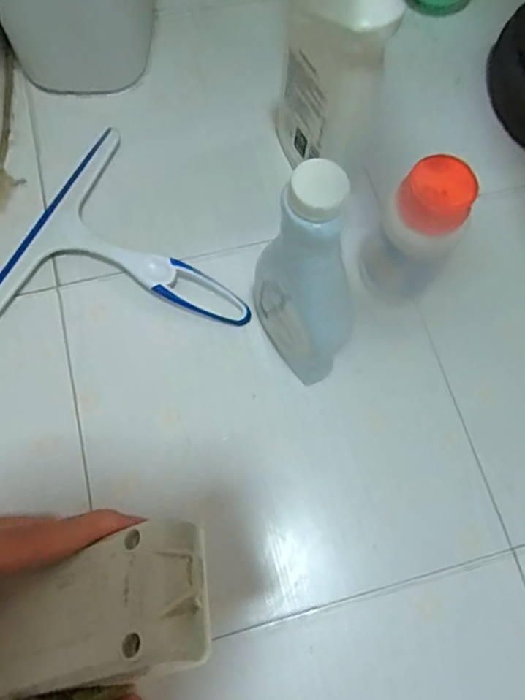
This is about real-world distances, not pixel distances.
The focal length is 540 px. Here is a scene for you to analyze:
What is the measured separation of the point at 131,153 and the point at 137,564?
425 millimetres

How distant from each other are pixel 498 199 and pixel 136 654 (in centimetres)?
48.9

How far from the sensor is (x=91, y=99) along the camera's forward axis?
0.548 m

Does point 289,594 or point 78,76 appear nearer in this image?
point 289,594

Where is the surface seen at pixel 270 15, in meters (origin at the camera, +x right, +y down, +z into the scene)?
(0.009, -0.357, 0.573)

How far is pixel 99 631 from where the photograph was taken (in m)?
0.211

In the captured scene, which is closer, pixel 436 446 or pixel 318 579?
pixel 318 579

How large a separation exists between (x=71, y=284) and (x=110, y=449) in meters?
0.155

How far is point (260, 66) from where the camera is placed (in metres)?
0.553

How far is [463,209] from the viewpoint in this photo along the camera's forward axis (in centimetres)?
36.4

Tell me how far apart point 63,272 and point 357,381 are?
10.72 inches

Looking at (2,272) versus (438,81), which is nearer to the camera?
(2,272)

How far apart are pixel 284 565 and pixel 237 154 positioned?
376 mm

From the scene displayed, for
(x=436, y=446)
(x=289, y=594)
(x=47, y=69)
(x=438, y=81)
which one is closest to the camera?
(x=289, y=594)

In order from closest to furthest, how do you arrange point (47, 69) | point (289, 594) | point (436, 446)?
point (289, 594), point (436, 446), point (47, 69)

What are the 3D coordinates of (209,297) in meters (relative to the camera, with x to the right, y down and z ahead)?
(-0.047, -0.047, 0.480)

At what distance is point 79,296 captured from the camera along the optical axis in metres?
0.469

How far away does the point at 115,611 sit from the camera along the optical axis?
212mm

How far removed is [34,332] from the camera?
0.457 m

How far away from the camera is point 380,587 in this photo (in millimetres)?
396

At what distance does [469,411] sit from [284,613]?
0.221 m

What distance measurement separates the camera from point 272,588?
391mm

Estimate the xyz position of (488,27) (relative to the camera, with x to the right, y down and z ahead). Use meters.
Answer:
(0.252, -0.361, 0.600)
